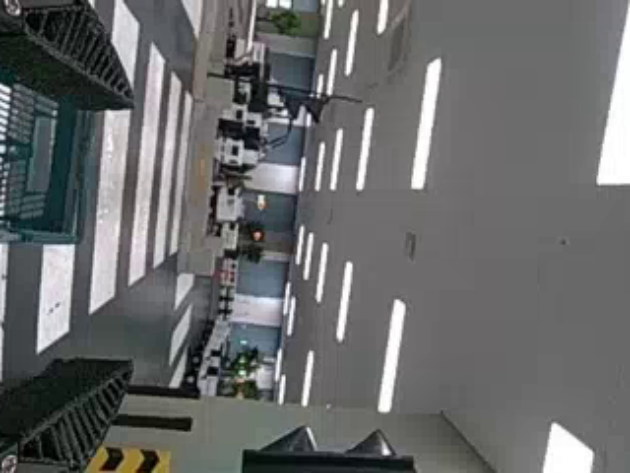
Taking depth into account, what's the distance between the spot at (178, 162) and the spot at (504, 337)? Tell me briefly. -> 4.50 m or so.
I'd like the distance from the camera to the spot at (434, 192). Tell me briefly. -> The camera is 3.99 m from the spot at (434, 192).
i need the depth for the spot at (483, 168)
Tell me briefly. -> Close to 3.18 m.
the depth at the spot at (436, 192)? Tell me briefly. -> Roughly 3.92 m from the viewpoint.
Please report the distance between the lens and the spot at (504, 337). Tell me briefly. -> 2.68 m.
Tell me how far into the scene the spot at (623, 73) sits, measured from the camera. Tell me briefly. -> Looks like 2.00 m.
Estimate the camera's range to the spot at (178, 162). Tell me briefly. -> 5.62 m or so.
